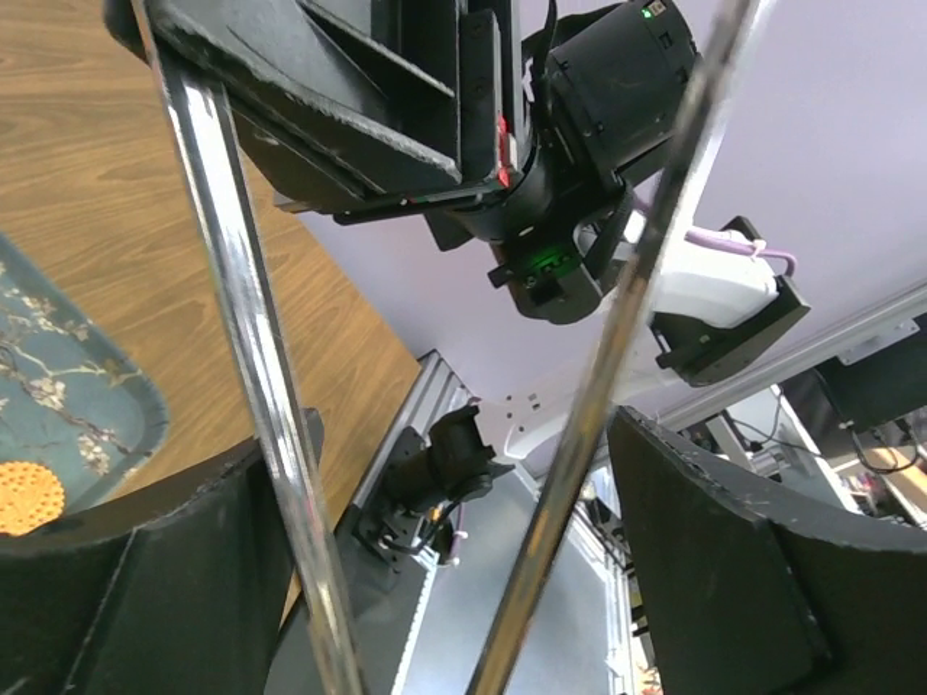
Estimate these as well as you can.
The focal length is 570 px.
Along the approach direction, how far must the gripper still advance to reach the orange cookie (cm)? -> Close to 7.4 cm.
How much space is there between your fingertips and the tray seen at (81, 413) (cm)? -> It's 38.0 cm.
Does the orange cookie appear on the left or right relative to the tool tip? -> My answer: left.
